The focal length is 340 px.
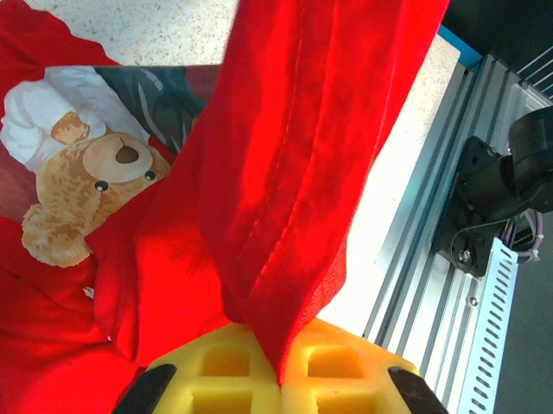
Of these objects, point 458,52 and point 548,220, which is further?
point 458,52

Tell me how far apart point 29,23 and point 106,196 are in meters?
0.171

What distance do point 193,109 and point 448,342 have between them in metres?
0.333

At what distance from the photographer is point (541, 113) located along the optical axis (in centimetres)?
32.1

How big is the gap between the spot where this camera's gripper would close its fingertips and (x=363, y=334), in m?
0.256

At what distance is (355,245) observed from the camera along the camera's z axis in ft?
1.148

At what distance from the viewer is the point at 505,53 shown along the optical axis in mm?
569

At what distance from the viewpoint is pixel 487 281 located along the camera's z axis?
1.271ft

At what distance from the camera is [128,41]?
13.79 inches

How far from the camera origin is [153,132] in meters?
0.259

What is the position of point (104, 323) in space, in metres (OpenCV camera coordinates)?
(-0.115, 0.079, 0.224)

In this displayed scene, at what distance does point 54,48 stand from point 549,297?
0.594 m

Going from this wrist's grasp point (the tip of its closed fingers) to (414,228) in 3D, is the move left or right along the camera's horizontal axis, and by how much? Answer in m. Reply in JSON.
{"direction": "right", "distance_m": 0.158}

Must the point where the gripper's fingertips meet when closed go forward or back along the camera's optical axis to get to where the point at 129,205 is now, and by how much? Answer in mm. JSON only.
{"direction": "forward", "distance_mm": 151}

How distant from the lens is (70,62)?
290mm

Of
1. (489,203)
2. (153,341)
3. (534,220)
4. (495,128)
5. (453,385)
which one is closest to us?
(153,341)

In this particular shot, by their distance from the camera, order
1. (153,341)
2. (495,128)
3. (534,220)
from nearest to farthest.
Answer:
1. (153,341)
2. (534,220)
3. (495,128)

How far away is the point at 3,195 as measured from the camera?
22.4 cm

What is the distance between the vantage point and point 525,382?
1.153 ft

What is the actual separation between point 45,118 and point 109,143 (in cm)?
4.9

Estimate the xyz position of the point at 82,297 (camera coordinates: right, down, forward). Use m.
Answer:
(-0.136, 0.064, 0.234)

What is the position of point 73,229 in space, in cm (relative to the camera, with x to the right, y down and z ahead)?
(-14.7, 1.7, 24.1)

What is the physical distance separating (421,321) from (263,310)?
1.085 ft

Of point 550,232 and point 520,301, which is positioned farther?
point 550,232

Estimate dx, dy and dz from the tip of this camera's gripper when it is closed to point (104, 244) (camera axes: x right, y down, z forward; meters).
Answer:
(-0.122, -0.008, 0.142)

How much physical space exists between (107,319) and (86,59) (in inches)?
9.04

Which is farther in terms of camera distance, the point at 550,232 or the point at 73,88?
the point at 550,232
